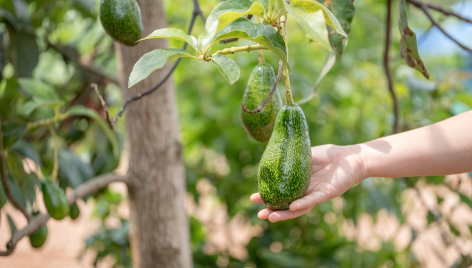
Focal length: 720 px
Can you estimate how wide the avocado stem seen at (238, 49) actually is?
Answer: 0.7 centimeters.
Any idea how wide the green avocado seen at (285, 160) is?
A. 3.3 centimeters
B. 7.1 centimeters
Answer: B
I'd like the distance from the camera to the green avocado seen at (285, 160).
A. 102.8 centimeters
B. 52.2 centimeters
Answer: A
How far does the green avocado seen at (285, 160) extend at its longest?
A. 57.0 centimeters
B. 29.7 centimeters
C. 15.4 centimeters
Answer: C
